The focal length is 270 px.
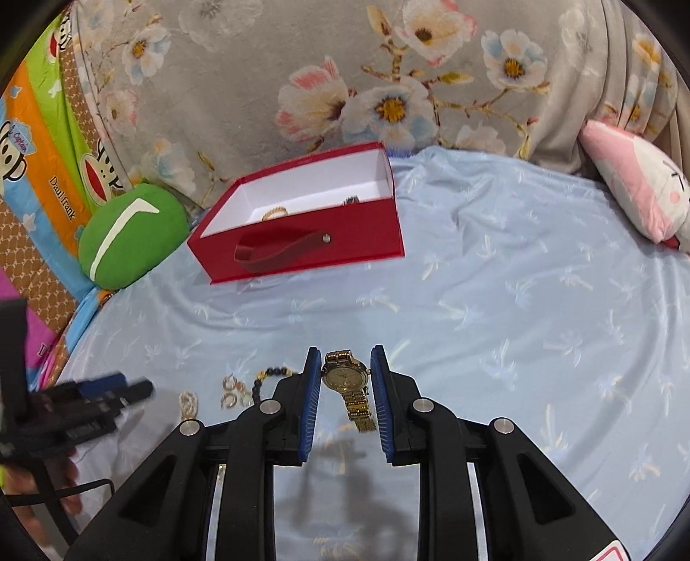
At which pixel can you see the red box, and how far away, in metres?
(302, 216), 0.325 metres

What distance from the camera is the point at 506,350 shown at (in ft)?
0.707

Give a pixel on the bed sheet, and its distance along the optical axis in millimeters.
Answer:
(518, 302), 255 millimeters

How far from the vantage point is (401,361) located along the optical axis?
239 millimetres

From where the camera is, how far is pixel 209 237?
35.6cm

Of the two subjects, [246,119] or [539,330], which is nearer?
[539,330]

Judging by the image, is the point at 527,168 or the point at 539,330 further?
the point at 527,168

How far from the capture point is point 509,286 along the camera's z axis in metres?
0.274

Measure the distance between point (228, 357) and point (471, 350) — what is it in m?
0.264

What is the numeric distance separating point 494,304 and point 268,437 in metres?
0.271

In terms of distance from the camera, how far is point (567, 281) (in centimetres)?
25.4

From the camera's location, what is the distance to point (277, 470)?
0.179 meters

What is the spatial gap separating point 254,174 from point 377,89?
1.076 feet

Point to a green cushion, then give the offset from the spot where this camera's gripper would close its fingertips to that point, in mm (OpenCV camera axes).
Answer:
[130,233], offset (-571, -185, 390)

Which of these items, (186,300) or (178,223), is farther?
(178,223)

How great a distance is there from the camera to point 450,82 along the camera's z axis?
1.343 ft

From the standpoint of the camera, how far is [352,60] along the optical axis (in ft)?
1.289

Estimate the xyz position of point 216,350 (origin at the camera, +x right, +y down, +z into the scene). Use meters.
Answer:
(-0.162, 0.075, 0.299)

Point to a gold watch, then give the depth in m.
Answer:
(346, 374), 0.123 m

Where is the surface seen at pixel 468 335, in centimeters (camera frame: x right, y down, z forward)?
(12.0, 4.4, 24.2)

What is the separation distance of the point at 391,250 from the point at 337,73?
16.00 inches

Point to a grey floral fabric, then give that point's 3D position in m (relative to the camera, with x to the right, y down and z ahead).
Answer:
(302, 65), at (-0.091, -0.463, 0.400)
